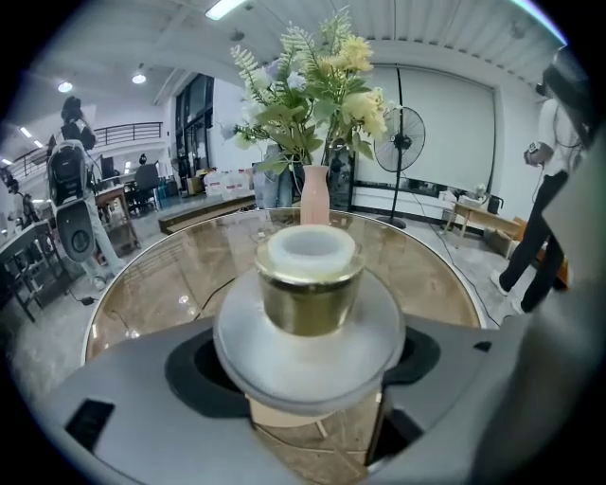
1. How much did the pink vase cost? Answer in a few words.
Can't tell from the photo
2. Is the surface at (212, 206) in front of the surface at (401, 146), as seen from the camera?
No
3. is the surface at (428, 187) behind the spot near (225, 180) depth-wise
No
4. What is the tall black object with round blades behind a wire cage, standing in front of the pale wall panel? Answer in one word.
Fan
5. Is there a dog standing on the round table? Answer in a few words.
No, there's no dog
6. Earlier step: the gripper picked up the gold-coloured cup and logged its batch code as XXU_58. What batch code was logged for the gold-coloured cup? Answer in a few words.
XXU_58
